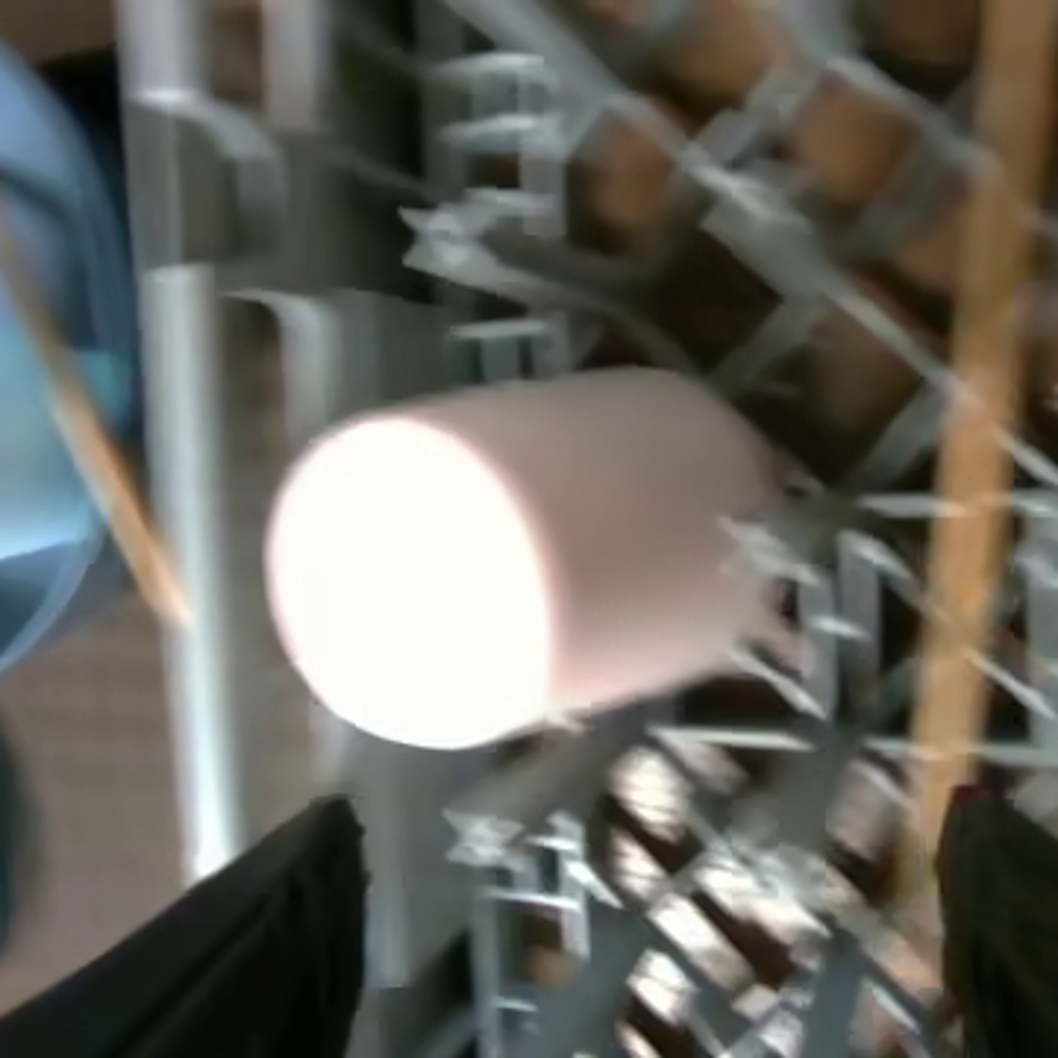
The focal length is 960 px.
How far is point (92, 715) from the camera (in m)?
0.323
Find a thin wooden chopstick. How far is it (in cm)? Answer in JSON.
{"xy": [80, 424], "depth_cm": 24.3}
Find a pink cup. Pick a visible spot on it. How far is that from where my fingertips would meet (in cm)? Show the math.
Where the fingertips would meet: at (626, 874), depth ≈ 9.5 cm
Pink cup: at (509, 583), depth ≈ 14.5 cm
Ahead = object depth - fingertip depth = 14.5 - 9.5 = 5.0 cm
Right of the fingertips ≈ -1.8 cm
Down from the fingertips ≈ -2.6 cm
Straight-line distance = sqrt(ahead^2 + right^2 + down^2) = sqrt(5.0^2 + (-1.8)^2 + (-2.6)^2) = 5.9 cm
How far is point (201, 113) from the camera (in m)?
0.175
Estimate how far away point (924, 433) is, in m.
0.209
